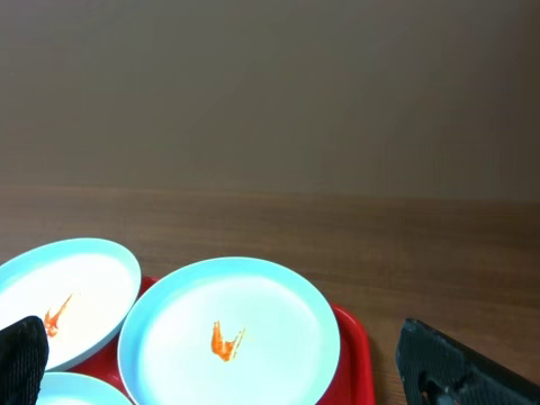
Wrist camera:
Q1. How far to the left or right of where the gripper is pointing is the back plates located at x=51, y=295?
A1. 18.5 centimeters to the left, roughly.

Q2. how much further forward from the fingertips to the back plates located at x=51, y=295
A2. 24.0 centimeters.

